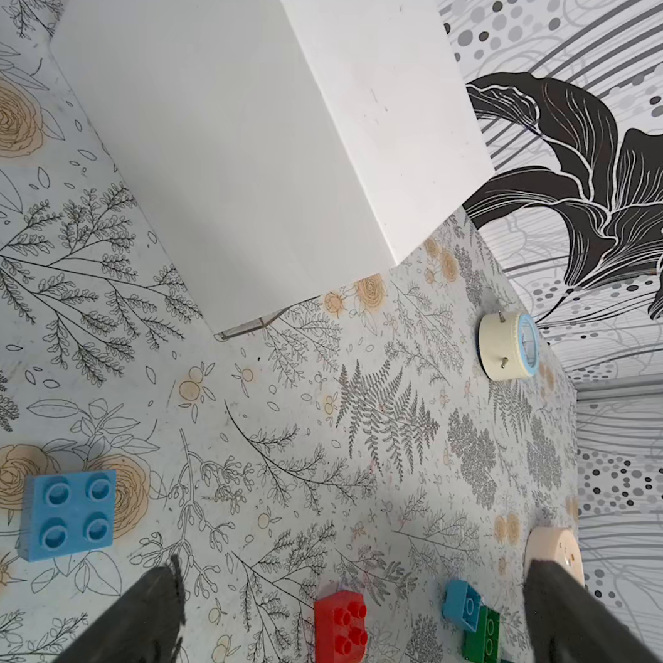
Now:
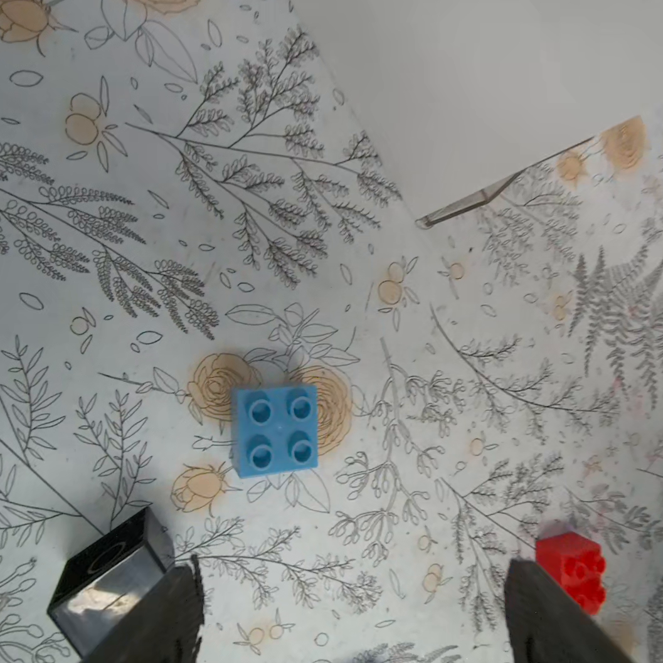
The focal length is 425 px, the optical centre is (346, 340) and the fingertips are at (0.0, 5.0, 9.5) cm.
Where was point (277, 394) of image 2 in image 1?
[77, 477]
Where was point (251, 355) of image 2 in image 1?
[51, 445]
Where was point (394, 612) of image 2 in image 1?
out of view
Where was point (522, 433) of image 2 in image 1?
[301, 506]
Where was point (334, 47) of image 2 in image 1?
[149, 203]
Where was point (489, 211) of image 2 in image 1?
[273, 331]
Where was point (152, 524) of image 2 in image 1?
out of view
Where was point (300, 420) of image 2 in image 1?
[98, 501]
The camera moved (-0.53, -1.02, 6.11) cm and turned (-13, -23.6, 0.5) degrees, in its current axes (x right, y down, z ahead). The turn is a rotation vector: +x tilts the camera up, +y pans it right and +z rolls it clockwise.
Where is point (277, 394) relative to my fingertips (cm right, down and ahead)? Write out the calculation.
In image 1: (77, 477)
Lens distortion: small, but non-square pixels can throw off triangulation
Estimated depth ≈ 16.7 cm
Right of the camera = (x − centre x) × depth / focal length = (277 − 346) × 16.7 / 425 = -2.7 cm
Down from the camera = (y − centre y) × depth / focal length = (394 − 340) × 16.7 / 425 = 2.1 cm
From the fingertips = (right, down, depth) − fingertips = (-2.7, 2.1, 16.7) − (0.0, 5.0, 9.5) = (-2.7, -2.9, 7.2) cm
Would the fingertips close on that exact spot? no
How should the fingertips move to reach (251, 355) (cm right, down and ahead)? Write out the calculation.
In image 1: (51, 445)
Lens distortion: small, but non-square pixels can throw off triangulation
Estimated depth ≈ 18.2 cm
Right of the camera = (x − centre x) × depth / focal length = (251 − 346) × 18.2 / 425 = -4.1 cm
Down from the camera = (y − centre y) × depth / focal length = (355 − 340) × 18.2 / 425 = 0.6 cm
From the fingertips = (right, down, depth) − fingertips = (-4.1, 0.6, 18.2) − (0.0, 5.0, 9.5) = (-4.1, -4.4, 8.7) cm
Would the fingertips close on that exact spot? no
